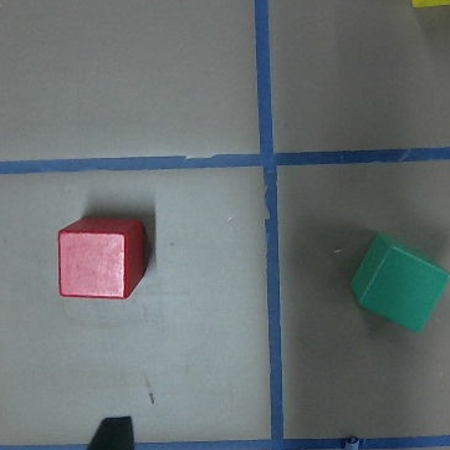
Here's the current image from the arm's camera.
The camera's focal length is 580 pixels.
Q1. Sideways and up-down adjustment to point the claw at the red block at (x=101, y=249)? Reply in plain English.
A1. The planar move that aligns the end effector with the red block at (x=101, y=249) is 12.5 cm to the left and 1.0 cm up.

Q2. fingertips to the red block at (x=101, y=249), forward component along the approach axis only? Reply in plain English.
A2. The approach depth from the fingertips to the red block at (x=101, y=249) is about 24.2 cm.

